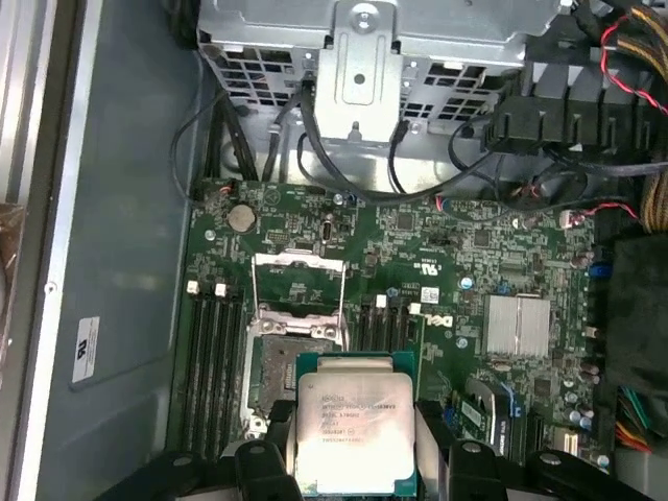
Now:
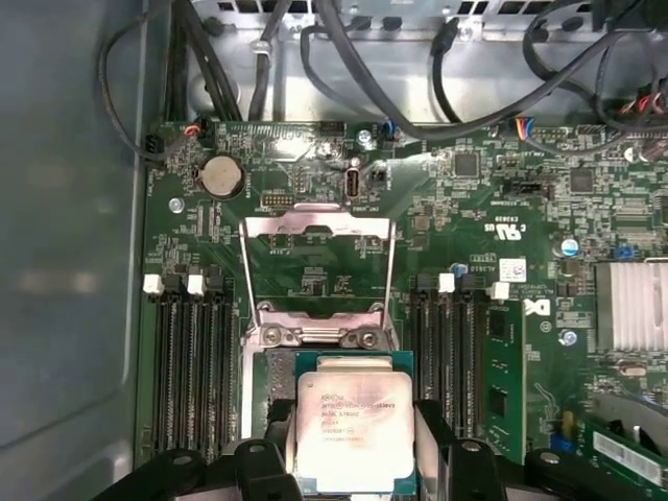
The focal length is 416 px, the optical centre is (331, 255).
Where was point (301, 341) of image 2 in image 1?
[286, 331]
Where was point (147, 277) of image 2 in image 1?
[190, 282]
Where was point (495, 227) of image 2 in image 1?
[420, 265]
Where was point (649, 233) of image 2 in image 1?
[523, 277]
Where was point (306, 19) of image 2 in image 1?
hidden
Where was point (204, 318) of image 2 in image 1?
[223, 312]
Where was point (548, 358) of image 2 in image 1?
[448, 355]
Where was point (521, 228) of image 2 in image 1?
[438, 267]
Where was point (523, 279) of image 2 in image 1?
[436, 301]
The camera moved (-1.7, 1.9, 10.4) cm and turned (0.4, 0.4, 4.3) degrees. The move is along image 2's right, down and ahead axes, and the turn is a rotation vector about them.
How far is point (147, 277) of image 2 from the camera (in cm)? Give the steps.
In image 1: (190, 282)
Lens distortion: small
Without the rotation = (190, 282) rotated by (-0.4, -0.4, -4.3) degrees = (189, 296)
Shift in x = 189 - 147 = 42 px
Pixels from centre = 189 - 331 = -142 px
Depth = (focal length × move right - pixels from centre × move ahead) / shift = (416 × (-1.7) - (-142) × 10.4) / 42 = (-707.2 - (-1476.8)) / 42 = 769.6 / 42 = 18.3 cm
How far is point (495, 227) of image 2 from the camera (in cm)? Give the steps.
In image 1: (420, 265)
Lens distortion: small
Without the rotation = (420, 265) rotated by (-0.4, -0.4, -4.3) degrees = (418, 261)
Shift in x = 418 - 495 = -77 px
Pixels from centre = 418 - 331 = 87 px
Depth = (focal length × move right - pixels from centre × move ahead) / shift = (416 × (-1.7) - 87 × 10.4) / (-77) = (-707.2 - 904.8) / (-77) = -1612 / (-77) = 20.9 cm
